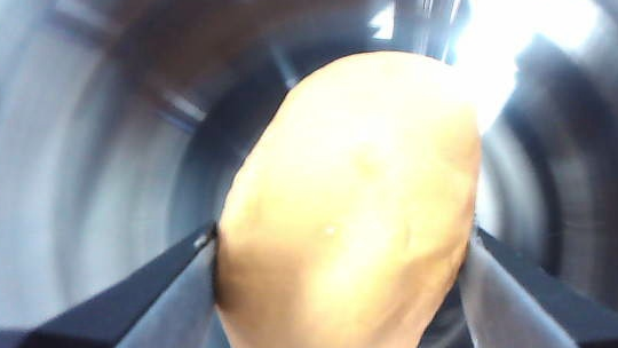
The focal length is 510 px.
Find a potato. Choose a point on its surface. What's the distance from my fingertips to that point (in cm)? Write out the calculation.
Where the fingertips would meet: pixel (339, 235), depth ~ 13.4 cm
Potato: pixel (349, 229), depth ~ 10.1 cm
Forward = object depth - fingertip depth = 10.1 - 13.4 = -3.3 cm
Right of the fingertips ~ 0.2 cm
Down from the fingertips ~ -0.7 cm
Total distance = sqrt(forward**2 + right**2 + down**2) = sqrt((-3.3)**2 + 0.2**2 + (-0.7)**2) = 3.4 cm
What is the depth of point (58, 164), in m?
0.172
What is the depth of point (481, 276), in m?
0.118
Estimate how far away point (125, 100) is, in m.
0.186
